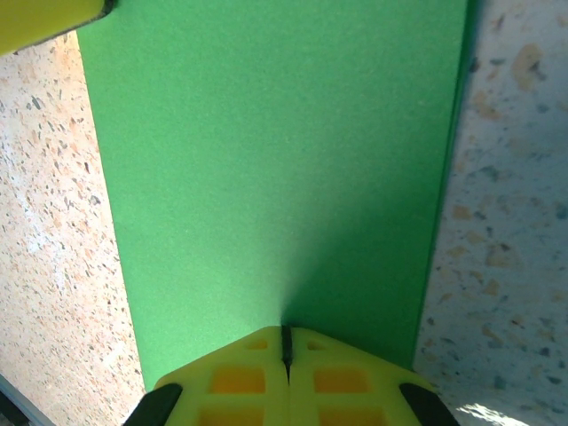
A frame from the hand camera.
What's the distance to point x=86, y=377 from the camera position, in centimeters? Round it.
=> The distance from the camera to point x=86, y=377 is 20 centimeters.
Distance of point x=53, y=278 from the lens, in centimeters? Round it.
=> Point x=53, y=278 appears at a camera distance of 17 centimeters.
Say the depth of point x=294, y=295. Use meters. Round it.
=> The camera sees point x=294, y=295 at a depth of 0.09 meters.
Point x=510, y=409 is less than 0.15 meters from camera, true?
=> yes
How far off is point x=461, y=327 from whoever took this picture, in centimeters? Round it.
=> From the lens, point x=461, y=327 is about 7 centimeters away.
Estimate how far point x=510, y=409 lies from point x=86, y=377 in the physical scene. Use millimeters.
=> The distance from point x=86, y=377 to point x=510, y=409 is 210 millimeters.
